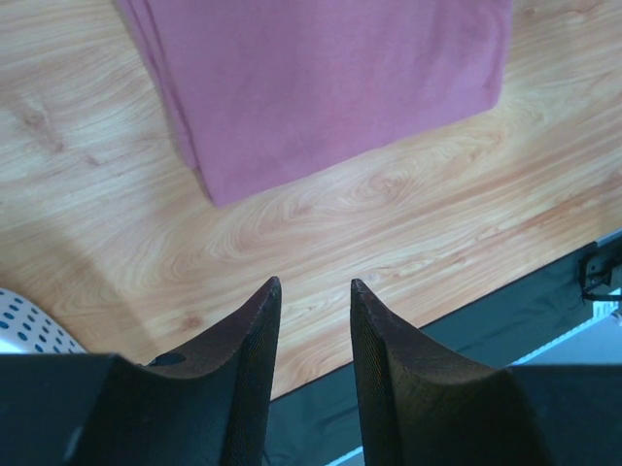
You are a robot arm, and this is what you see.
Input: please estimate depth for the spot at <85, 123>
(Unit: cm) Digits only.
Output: 23.1
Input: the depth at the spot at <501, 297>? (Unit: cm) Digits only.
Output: 41.8
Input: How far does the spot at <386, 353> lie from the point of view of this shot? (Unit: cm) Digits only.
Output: 7.8
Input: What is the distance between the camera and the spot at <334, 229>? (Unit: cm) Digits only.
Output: 31.8
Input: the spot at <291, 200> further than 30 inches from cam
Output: no
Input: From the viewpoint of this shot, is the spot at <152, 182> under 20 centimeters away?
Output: no
